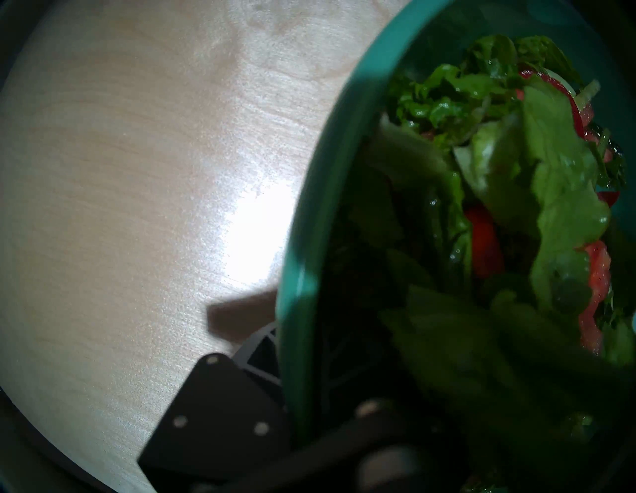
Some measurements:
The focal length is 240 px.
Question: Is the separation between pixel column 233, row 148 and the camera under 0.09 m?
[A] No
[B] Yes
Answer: [A]

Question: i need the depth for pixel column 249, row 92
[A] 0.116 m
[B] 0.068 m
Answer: [A]

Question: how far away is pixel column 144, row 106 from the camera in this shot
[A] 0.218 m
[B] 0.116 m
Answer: [B]

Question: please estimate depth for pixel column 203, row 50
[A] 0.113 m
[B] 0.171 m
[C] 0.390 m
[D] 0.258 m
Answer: [A]

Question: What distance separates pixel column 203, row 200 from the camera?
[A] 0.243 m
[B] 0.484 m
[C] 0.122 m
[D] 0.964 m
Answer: [C]

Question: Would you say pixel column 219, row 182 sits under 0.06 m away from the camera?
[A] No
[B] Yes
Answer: [A]

